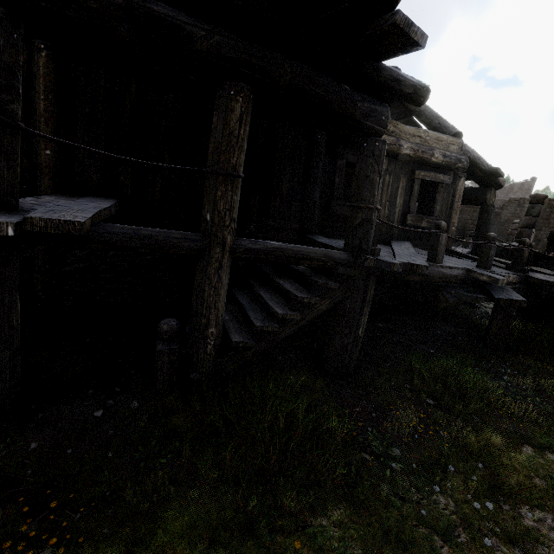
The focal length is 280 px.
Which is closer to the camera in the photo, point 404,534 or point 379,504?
point 404,534

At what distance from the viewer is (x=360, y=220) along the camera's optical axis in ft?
14.2

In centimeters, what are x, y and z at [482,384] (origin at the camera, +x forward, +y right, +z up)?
(471, 349, -183)

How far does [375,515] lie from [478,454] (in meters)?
1.72

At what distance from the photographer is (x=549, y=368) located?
607 cm

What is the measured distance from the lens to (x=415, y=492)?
2.75 meters

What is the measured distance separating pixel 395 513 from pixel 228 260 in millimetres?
3213

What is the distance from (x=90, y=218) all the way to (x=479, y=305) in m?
11.8

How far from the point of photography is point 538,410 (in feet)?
15.0

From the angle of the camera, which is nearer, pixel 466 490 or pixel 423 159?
pixel 466 490

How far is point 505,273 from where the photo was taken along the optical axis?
5633mm

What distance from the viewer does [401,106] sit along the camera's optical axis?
9.42 m

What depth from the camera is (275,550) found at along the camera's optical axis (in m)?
2.13

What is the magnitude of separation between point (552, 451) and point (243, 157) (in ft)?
18.1

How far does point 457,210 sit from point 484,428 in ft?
20.7

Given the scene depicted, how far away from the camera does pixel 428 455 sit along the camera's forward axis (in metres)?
3.44

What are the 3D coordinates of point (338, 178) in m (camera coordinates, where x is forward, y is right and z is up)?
(6.55, 1.46, 2.32)

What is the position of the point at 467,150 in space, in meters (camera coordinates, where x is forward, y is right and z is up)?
(7.82, 5.36, 3.58)

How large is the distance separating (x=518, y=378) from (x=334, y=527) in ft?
17.8

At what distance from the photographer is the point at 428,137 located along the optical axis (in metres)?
7.23

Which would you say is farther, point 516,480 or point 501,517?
point 516,480

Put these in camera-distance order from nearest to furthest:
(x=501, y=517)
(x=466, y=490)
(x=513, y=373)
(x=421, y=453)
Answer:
(x=501, y=517), (x=466, y=490), (x=421, y=453), (x=513, y=373)

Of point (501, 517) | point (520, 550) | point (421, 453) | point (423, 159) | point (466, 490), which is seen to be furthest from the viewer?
point (423, 159)
